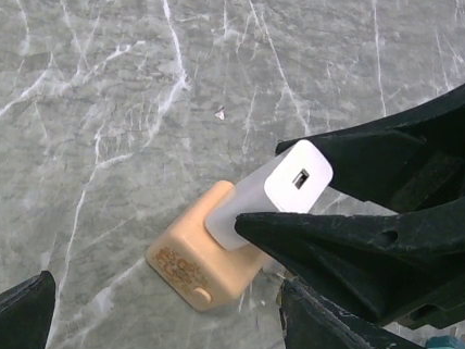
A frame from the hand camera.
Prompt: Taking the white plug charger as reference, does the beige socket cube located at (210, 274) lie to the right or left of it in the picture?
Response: left

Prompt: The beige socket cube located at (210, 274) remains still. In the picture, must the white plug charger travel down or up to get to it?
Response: down

